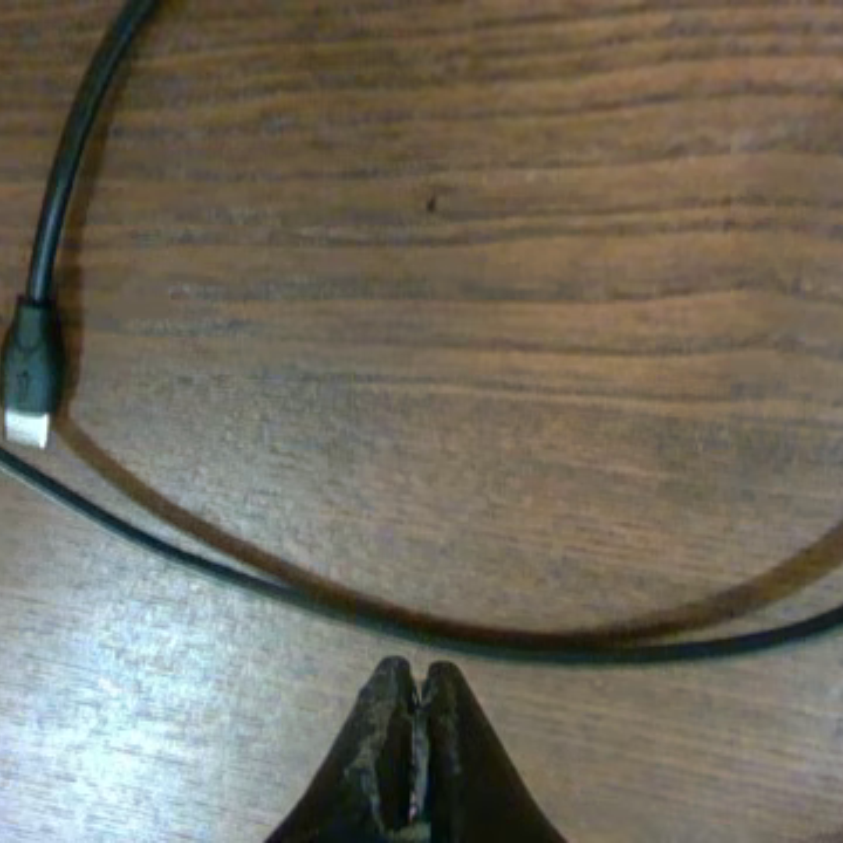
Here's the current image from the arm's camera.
the small plug at x=33, y=354 span across (cm): 1.1
viewer distance to the small plug at x=33, y=354 (cm): 13.6
